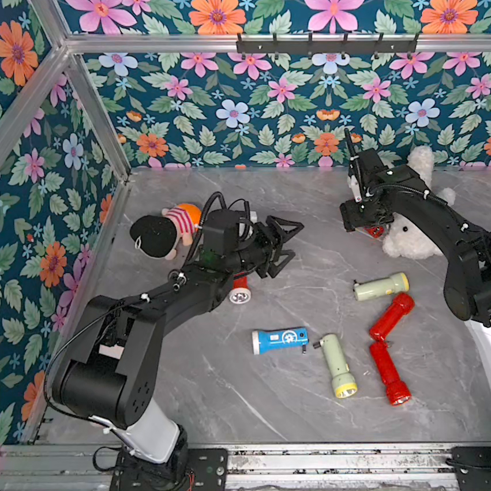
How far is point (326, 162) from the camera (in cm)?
124.4
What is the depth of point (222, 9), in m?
0.90
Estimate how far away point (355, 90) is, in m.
1.05
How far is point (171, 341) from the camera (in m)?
0.92
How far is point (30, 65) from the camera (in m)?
0.87
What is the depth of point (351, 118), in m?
1.13
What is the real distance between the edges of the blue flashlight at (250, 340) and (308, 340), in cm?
11.9
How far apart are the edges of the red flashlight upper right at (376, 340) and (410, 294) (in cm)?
12.5
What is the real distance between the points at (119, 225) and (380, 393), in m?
0.77
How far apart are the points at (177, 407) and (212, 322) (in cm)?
18.0
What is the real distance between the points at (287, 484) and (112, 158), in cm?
93.4
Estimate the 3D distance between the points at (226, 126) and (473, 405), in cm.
87.5
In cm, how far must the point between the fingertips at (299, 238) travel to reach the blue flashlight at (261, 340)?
22.3
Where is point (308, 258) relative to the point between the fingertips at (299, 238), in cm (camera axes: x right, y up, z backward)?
2.0, -6.0, -15.2
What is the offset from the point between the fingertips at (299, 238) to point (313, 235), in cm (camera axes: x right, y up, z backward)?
3.2, -0.6, -19.3
